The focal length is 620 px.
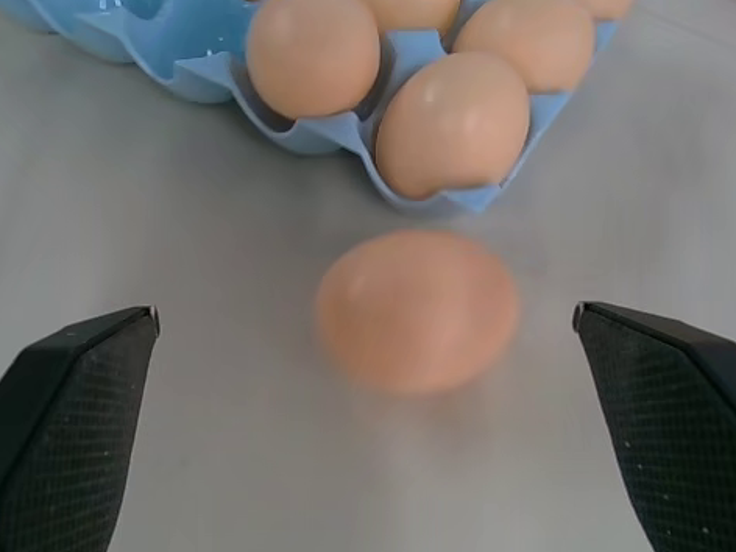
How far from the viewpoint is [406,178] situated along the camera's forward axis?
191 millimetres

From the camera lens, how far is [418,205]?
194mm

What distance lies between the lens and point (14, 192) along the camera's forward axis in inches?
7.85

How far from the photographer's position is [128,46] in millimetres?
208

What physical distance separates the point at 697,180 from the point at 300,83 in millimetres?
140

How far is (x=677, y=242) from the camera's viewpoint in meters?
0.198

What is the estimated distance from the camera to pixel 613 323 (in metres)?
0.094

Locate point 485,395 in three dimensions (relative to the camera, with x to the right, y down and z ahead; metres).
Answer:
(0.030, 0.030, 0.159)

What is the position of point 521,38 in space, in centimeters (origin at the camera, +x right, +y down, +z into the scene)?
(5.0, -7.8, 20.2)

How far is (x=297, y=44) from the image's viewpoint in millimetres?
191

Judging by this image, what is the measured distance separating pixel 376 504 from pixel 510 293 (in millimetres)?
66

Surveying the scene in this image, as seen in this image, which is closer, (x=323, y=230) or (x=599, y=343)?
(x=599, y=343)

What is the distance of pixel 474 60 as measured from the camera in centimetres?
18.8

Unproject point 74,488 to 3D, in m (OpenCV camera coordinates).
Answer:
(-0.033, 0.024, 0.068)

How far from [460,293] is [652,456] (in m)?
0.080

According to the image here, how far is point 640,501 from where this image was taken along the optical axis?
8.4 centimetres

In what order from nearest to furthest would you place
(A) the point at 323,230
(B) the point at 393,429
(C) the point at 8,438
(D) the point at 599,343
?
1. (C) the point at 8,438
2. (D) the point at 599,343
3. (B) the point at 393,429
4. (A) the point at 323,230

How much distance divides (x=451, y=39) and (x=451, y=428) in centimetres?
14.0

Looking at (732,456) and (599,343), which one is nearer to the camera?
(732,456)

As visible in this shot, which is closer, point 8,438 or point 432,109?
point 8,438

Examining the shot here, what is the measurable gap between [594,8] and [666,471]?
205 millimetres

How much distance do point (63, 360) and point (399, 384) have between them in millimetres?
99

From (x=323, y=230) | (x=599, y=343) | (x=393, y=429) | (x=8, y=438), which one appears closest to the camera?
(x=8, y=438)
